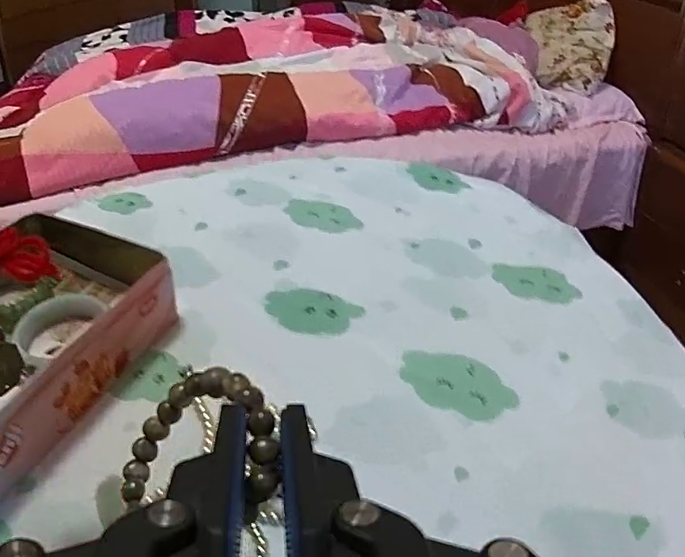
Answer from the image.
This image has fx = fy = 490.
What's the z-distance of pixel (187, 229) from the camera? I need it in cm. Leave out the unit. 40.0
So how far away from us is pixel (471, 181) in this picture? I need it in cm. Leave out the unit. 47.1
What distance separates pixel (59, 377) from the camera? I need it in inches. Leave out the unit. 8.4
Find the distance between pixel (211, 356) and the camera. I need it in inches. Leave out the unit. 11.2
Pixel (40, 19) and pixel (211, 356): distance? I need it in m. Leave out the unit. 3.305
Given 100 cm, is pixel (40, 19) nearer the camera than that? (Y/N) N.
